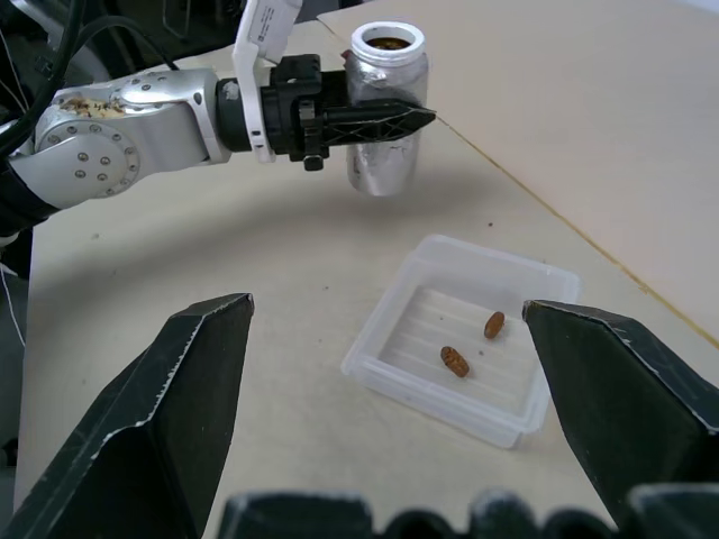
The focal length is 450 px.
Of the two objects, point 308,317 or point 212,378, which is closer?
point 212,378

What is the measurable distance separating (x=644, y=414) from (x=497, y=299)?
23.4 cm

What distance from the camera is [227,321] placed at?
0.281ft

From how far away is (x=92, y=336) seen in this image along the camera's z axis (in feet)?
1.000

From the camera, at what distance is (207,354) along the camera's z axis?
0.074 m

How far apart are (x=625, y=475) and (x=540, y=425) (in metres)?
0.172

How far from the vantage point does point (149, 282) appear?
33.3 cm

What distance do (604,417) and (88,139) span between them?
0.287 metres

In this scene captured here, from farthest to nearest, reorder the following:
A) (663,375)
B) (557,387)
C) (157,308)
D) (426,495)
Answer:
(157,308) > (426,495) > (557,387) > (663,375)

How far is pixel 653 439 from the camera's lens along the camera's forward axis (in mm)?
64

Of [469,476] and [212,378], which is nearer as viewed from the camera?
[212,378]

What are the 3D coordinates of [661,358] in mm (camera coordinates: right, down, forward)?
(47, 14, 67)

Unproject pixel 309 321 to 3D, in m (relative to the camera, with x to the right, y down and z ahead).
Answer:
(-0.030, 0.035, 0.298)

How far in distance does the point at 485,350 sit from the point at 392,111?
0.156m

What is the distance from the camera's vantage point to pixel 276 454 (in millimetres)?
240

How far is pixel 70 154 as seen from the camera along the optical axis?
10.15 inches

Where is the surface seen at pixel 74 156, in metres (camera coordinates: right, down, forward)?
(-0.165, -0.066, 0.259)

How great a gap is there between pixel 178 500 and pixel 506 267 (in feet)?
0.870

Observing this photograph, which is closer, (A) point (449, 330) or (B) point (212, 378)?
(B) point (212, 378)

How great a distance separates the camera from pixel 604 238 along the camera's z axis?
1.064 feet

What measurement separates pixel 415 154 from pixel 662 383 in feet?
0.891

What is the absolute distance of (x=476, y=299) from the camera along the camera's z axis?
29.8cm

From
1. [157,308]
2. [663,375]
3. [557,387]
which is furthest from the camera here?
[157,308]
